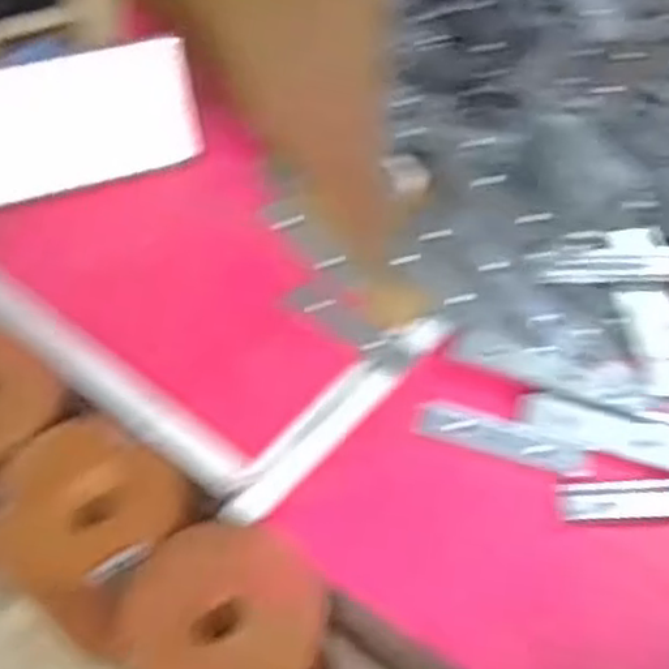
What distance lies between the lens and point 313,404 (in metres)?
0.466

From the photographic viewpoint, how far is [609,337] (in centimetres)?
48.5

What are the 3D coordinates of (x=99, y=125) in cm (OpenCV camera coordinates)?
(-13.1, -11.7, 54.1)

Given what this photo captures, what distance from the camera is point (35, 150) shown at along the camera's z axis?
0.538 m

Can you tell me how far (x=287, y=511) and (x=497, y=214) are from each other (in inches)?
7.70

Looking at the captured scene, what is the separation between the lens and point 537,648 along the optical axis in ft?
1.328

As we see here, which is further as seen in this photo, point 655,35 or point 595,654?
point 655,35

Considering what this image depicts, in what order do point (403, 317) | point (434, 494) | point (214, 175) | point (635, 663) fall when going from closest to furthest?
point (635, 663) → point (434, 494) → point (403, 317) → point (214, 175)

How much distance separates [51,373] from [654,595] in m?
0.295

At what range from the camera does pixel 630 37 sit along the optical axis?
1.943ft

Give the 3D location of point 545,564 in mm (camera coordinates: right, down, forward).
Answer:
(95, 103, 423)

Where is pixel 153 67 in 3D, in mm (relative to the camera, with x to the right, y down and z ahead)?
(-100, -148, 532)

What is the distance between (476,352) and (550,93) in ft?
0.560

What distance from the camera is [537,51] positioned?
0.564 meters

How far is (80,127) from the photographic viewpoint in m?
0.537

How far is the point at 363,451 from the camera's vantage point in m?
0.454

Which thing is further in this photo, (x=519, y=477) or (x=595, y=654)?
(x=519, y=477)

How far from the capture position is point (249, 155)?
56.6 cm

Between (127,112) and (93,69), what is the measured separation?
29 mm

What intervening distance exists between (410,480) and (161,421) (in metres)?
0.122

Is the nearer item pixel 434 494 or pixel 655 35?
pixel 434 494

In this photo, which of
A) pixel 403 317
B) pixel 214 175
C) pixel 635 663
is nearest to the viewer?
pixel 635 663

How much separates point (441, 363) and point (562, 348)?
2.44 inches
